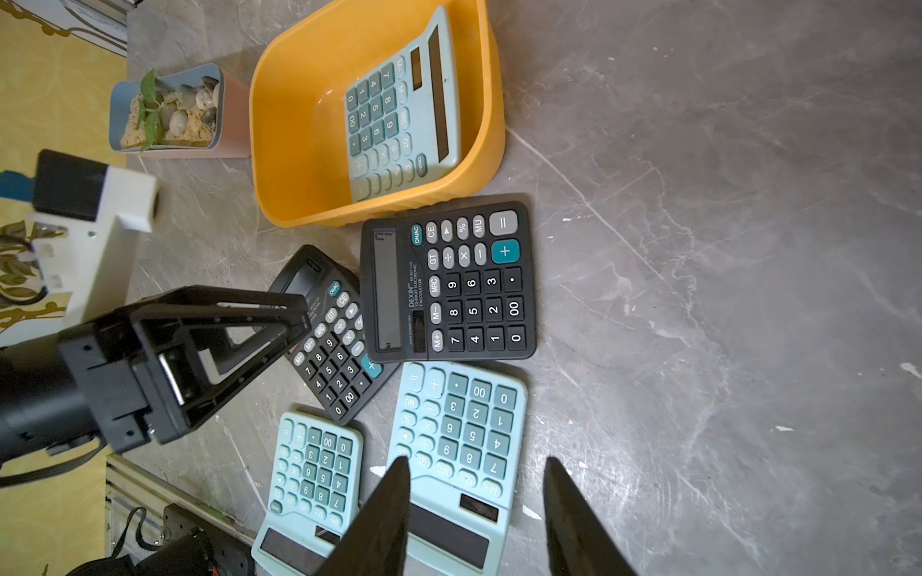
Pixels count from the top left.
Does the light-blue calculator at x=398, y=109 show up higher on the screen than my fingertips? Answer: Yes
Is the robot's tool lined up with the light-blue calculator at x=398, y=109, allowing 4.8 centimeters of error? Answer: No
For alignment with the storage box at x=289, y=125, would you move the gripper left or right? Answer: left
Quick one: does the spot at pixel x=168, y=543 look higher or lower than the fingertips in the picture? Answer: Lower
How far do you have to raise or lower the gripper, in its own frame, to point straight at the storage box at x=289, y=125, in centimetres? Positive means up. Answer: +8.1
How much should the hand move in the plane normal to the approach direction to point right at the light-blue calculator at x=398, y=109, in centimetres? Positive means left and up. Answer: [+6.7, +9.3]
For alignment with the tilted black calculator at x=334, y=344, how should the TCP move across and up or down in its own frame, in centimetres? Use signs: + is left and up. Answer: [+14.0, -10.7]
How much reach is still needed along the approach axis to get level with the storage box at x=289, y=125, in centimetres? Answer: 30.9
